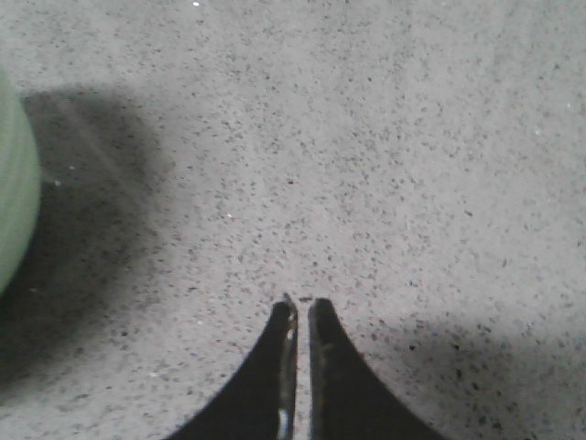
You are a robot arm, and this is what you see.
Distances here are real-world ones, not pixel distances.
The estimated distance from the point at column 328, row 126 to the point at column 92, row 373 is 17 centimeters.
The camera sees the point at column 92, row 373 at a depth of 20 centimeters.
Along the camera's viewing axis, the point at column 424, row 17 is 30 centimeters out.
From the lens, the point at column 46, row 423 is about 19 centimeters away.
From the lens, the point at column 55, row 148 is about 28 centimeters away.
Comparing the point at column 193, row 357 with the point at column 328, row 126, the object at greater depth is the point at column 328, row 126.
